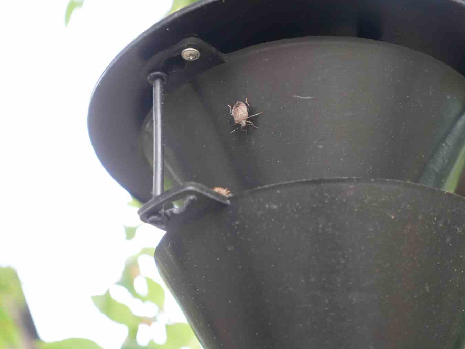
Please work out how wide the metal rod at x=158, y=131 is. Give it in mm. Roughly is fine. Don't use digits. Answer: Five millimetres
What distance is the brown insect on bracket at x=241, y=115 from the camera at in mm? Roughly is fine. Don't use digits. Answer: Five hundred thirty-five millimetres
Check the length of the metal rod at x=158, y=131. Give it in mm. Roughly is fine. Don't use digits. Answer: Sixty-eight millimetres
